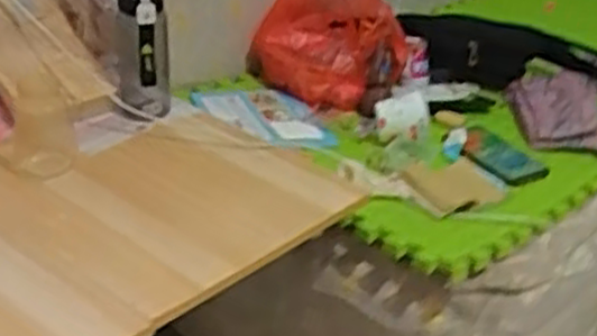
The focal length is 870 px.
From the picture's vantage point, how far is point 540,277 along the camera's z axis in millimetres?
1091

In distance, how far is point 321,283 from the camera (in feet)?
3.963

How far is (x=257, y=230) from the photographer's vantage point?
3.340ft

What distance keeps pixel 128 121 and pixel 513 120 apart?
634mm

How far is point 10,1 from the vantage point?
134.4 centimetres

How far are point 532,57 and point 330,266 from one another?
23.64 inches

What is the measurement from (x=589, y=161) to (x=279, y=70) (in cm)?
55.6

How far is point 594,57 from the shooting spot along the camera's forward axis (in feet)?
5.063

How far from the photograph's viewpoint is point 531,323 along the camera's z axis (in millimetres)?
1082

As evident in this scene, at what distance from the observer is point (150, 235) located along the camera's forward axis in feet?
3.397

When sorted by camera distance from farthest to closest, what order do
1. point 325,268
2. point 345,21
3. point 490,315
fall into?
point 345,21 → point 325,268 → point 490,315

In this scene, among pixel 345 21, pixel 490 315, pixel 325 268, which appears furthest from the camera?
pixel 345 21

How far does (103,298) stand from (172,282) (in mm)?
75

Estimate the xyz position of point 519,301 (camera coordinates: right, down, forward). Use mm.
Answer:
(274, 166, 1078)

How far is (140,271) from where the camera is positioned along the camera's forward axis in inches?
37.81

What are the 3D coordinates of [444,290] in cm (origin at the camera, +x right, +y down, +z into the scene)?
(18.6, 15.6, 110.4)

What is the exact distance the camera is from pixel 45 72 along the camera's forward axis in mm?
1324

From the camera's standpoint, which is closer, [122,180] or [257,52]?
[122,180]

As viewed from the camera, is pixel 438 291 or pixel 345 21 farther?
pixel 345 21

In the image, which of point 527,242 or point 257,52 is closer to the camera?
point 527,242

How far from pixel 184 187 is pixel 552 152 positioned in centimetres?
58.3

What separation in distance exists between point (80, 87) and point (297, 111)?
1.149 ft

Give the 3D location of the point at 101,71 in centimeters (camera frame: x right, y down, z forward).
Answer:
(-30.1, -14.8, 134.0)
